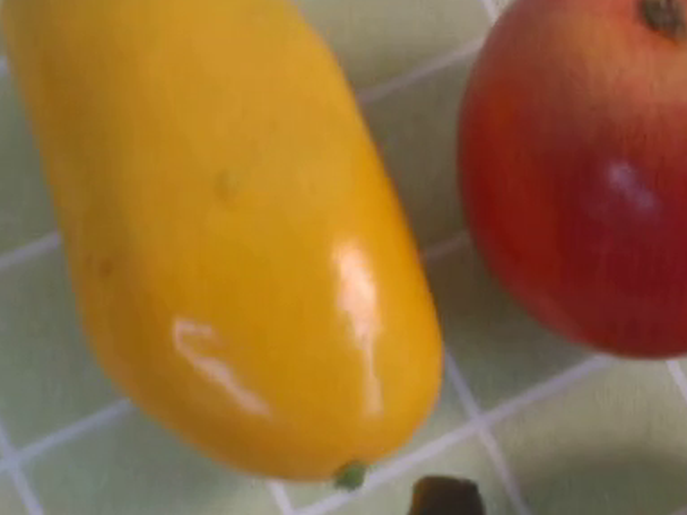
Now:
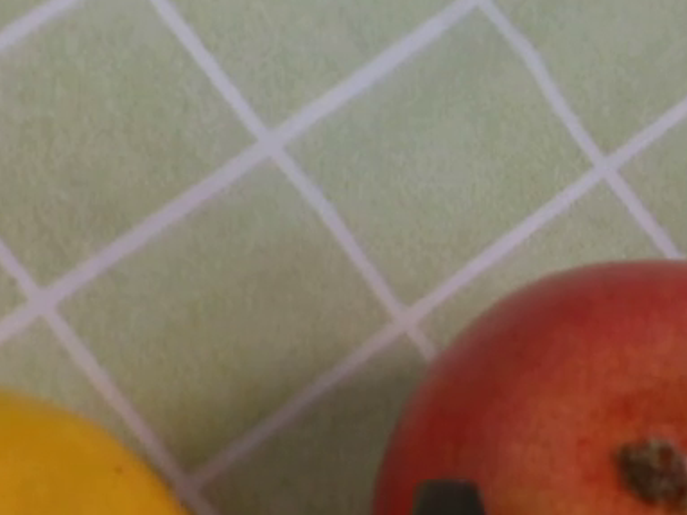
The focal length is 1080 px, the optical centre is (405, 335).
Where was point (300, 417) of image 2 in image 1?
[417, 77]
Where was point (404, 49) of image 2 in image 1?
out of view
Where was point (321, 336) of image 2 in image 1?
[443, 25]
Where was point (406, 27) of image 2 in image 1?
out of view
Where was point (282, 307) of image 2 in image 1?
out of view
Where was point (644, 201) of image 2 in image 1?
out of view
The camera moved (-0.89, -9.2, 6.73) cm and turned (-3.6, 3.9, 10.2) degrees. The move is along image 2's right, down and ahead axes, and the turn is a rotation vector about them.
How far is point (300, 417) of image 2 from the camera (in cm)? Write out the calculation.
Same point in image 1: (417, 77)
Lens distortion: small
Without the rotation = (417, 77) rotated by (3.6, -3.9, -10.2) degrees = (290, 12)
Disparity in y = 12 - 417 = -405 px
Pixels from centre = 12 - 335 = -323 px
Depth = (focal length * move down - pixels from centre * move ahead) / disparity = (1080 * (-9.2) - (-323) * 6.73) / (-405) = (-9936 - (-2173.79)) / (-405) = -7762.21 / (-405) = 19.2 cm
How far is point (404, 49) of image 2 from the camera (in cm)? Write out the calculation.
Same point in image 1: out of view, so can't triangulate
Depth ≈ 20.3 cm
